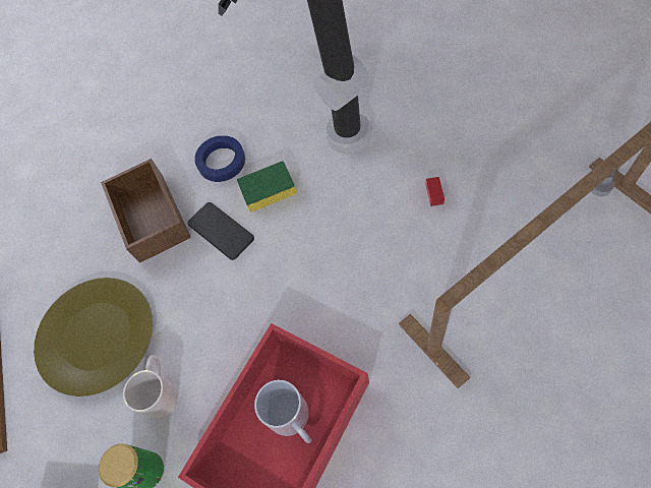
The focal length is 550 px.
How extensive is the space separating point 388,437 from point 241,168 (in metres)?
0.67

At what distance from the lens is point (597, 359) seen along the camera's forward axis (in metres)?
1.00

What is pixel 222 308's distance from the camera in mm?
1125

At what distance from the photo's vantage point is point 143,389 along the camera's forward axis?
105.8cm

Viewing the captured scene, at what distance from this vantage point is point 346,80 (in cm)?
108.6

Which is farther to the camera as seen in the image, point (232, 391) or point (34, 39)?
point (34, 39)

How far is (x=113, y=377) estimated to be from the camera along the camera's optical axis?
1.07m

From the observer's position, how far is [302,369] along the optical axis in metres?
1.05

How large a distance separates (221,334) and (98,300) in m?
0.28

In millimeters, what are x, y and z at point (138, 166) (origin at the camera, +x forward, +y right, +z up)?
(1225, -414, 172)

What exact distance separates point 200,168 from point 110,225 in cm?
24.0

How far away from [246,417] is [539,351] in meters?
0.55

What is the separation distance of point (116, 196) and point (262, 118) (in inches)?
15.26

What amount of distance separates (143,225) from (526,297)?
32.37 inches

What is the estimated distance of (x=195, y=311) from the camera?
1.13 m

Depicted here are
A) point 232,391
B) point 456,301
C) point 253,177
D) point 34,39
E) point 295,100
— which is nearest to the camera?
point 456,301

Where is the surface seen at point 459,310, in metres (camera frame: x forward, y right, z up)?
(1.068, 0.259, -0.129)

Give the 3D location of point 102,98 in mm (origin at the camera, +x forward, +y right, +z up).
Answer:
(1424, -575, 376)

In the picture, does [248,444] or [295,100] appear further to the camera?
[295,100]

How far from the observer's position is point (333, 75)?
107.4 cm

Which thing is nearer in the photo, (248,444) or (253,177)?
(248,444)

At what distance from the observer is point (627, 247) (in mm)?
1088

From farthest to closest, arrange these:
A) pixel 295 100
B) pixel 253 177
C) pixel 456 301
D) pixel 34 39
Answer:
pixel 34 39 > pixel 295 100 > pixel 253 177 > pixel 456 301
